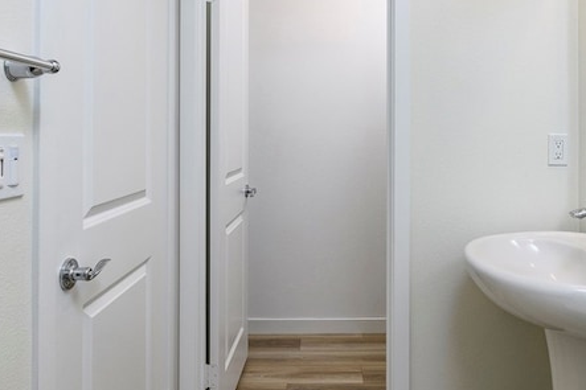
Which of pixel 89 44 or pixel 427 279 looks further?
pixel 427 279

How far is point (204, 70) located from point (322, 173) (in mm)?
1314

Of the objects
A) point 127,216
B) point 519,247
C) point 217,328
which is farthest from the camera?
point 217,328

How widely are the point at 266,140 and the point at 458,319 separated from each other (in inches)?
62.8

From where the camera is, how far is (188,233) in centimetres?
171

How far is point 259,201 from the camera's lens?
293cm

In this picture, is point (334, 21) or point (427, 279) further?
point (334, 21)

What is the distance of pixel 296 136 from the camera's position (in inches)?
113

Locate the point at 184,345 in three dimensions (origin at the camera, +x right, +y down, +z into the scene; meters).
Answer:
(-0.39, 0.54, 1.72)

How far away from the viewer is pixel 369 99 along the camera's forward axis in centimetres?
284

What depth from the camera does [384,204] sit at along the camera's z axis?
290 cm

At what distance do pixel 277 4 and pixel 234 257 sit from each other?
1.59 metres

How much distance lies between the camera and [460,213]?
5.60 ft

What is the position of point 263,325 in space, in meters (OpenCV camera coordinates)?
(-0.18, 0.81, 2.97)

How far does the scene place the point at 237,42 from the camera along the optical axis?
2110 mm

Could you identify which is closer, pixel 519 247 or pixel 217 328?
pixel 519 247

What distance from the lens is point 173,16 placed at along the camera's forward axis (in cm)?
161

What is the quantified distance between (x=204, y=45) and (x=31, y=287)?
1.11 m

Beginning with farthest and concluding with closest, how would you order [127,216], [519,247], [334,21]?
[334,21], [519,247], [127,216]

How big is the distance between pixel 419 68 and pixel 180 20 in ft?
2.87

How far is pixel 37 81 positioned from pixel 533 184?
1.59 meters

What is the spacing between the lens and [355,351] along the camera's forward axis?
2725 mm

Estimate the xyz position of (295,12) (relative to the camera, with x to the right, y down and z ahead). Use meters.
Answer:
(0.02, -1.11, 2.81)
